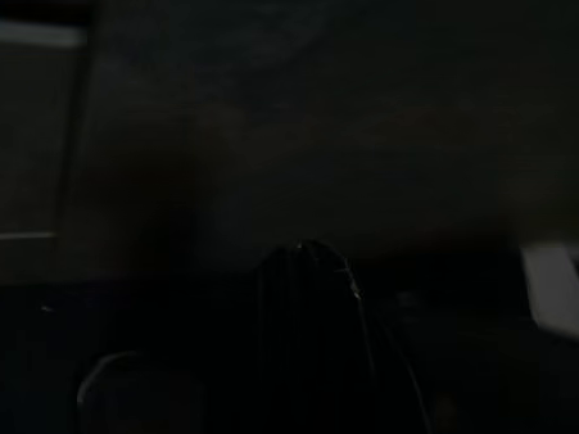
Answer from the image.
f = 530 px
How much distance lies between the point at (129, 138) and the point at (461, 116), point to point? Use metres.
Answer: ~0.168 metres
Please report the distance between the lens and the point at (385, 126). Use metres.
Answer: Its depth is about 0.272 metres.
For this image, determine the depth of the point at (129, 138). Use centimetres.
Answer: The camera is 21.8 centimetres from the point at (129, 138).
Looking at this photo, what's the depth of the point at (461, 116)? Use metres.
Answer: 0.272 metres, roughly.
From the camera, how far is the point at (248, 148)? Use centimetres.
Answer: Somewhere near 25.2 centimetres.
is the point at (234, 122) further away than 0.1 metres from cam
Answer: Yes.
